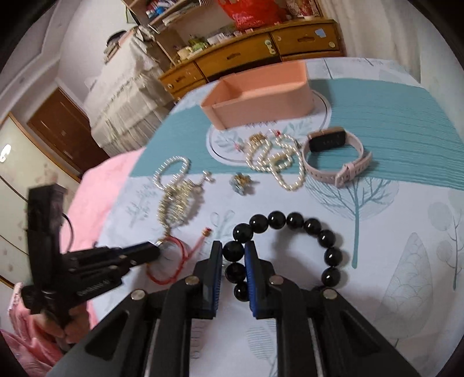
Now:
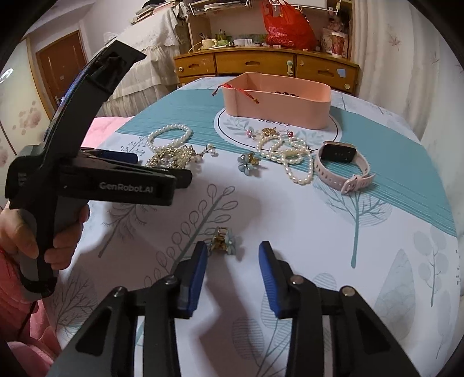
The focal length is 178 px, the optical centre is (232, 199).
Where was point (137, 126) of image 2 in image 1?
[144, 166]
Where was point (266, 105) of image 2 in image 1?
[246, 111]
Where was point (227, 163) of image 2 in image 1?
[224, 187]
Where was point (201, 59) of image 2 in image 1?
[184, 70]
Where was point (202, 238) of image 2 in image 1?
hidden
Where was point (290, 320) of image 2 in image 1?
hidden
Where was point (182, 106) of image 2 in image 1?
[177, 133]
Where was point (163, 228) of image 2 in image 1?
[184, 262]
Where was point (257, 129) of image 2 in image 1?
[245, 138]
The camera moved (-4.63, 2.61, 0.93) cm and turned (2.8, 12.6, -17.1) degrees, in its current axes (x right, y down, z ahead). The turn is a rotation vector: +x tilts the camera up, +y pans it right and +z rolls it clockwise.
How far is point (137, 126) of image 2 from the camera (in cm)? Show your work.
Match in image 1: (144, 166)
Lens distortion: too large to triangulate
Depth by eye ≈ 30.6 cm
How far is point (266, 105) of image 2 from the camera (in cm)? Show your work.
Match in image 1: (246, 111)
Lens distortion: too large to triangulate
Depth by eye ≈ 23.1 cm
